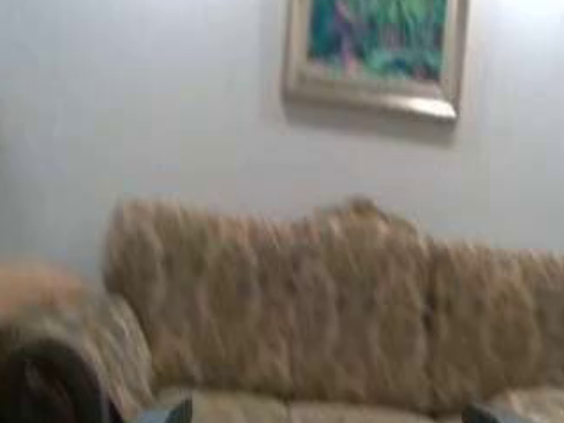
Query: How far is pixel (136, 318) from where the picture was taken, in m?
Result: Roughly 2.191 metres.
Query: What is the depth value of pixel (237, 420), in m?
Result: Approximately 1.890 metres.
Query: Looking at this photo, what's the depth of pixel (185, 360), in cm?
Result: Approximately 217.4 centimetres.
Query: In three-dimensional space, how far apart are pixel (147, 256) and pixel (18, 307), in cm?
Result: Just about 47.1 centimetres.
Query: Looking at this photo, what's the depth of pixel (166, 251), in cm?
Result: Looks like 225.3 centimetres.
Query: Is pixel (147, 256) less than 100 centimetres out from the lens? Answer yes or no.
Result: No.
